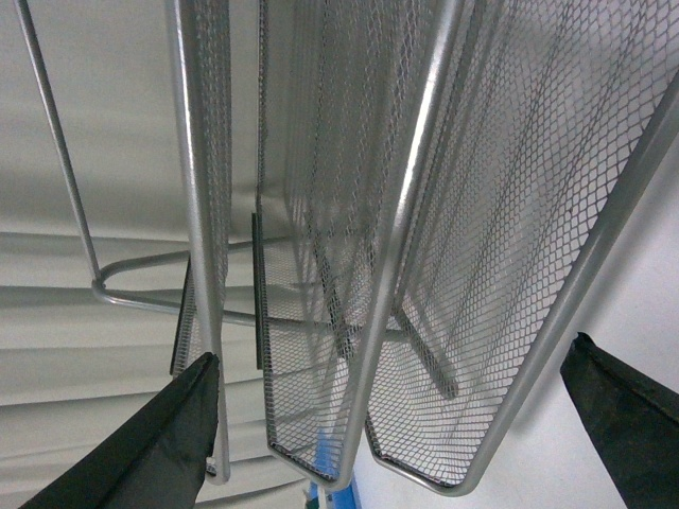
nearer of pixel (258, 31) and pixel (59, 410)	pixel (258, 31)
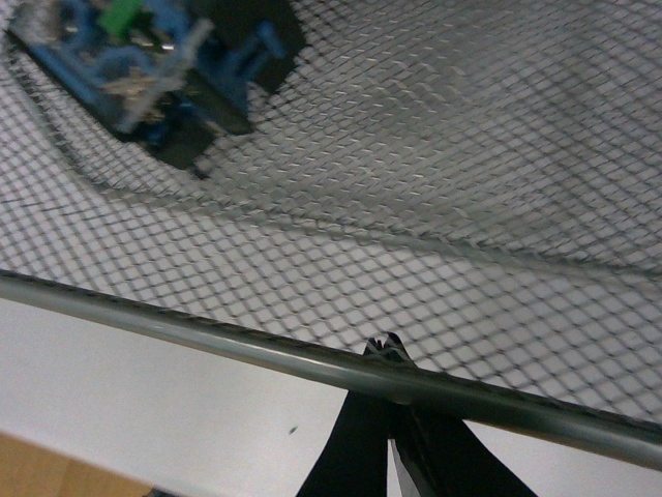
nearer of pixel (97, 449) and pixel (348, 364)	pixel (348, 364)
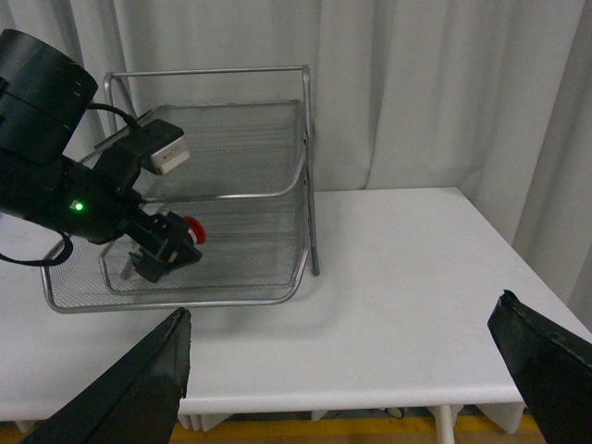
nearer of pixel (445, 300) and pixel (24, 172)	pixel (24, 172)
